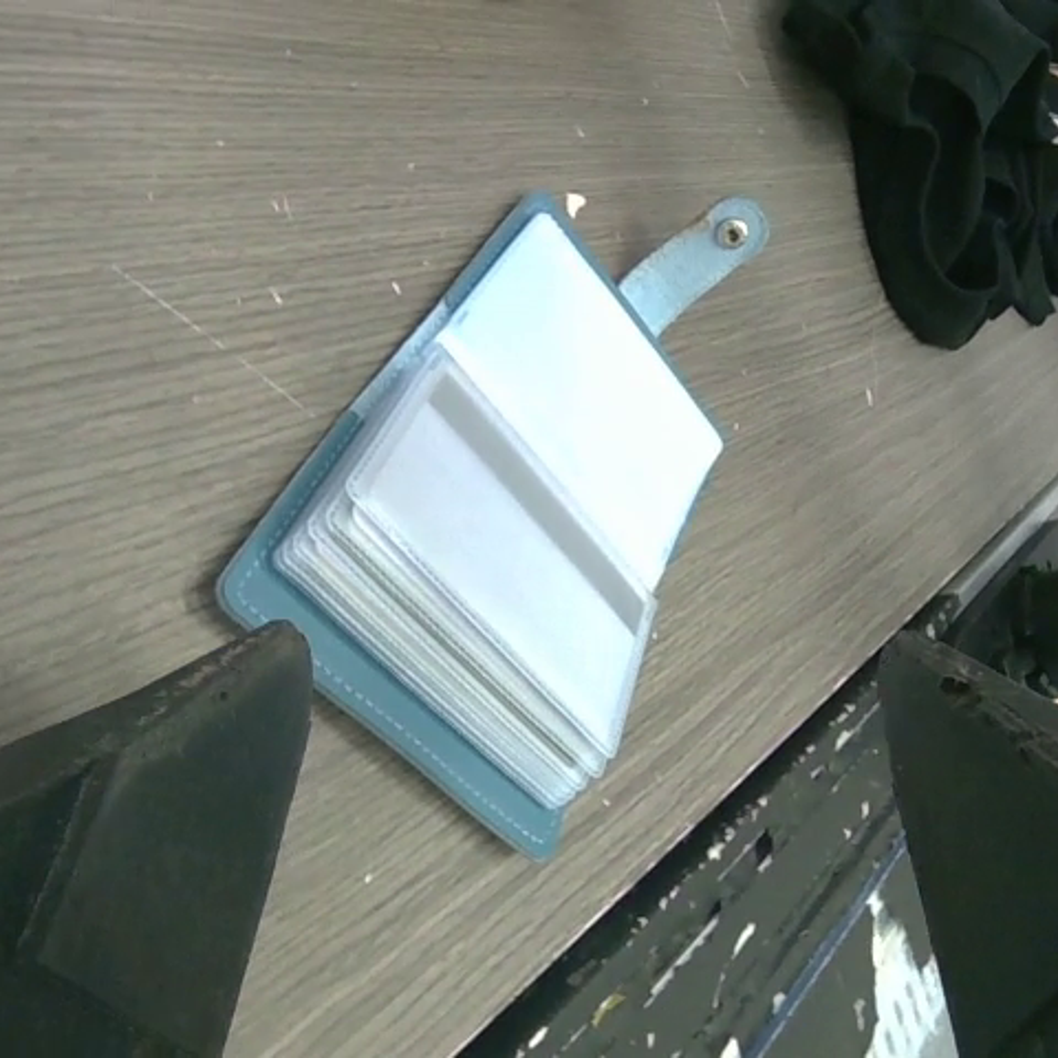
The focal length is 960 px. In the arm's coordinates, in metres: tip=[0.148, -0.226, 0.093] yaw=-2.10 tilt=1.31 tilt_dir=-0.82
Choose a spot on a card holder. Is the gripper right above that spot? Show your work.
Card holder: at (492, 532)
Where the gripper would land: (336, 695)
Error right in the image ≈ 0.030 m
Error up in the image ≈ 0.040 m
Image right, in the arm's axes = (cos(yaw), sin(yaw)) = (cos(-2.10), sin(-2.10)) = (-0.505, -0.863)
Image up, in the arm's axes = (-sin(yaw), cos(yaw)) = (0.863, -0.505)
Move = error right × image right + error up × image up = 0.030 × (-0.505, -0.863) + 0.040 × (0.863, -0.505) = (0.019, -0.046) m
Goal = tip + move = (0.148, -0.226) + (0.019, -0.046) = (0.167, -0.272) m
Distance to move = √(0.019² + (-0.046)²) = 0.050 m
Lined up (within 0.02 m)? 0.050 ≥ 0.02, so no
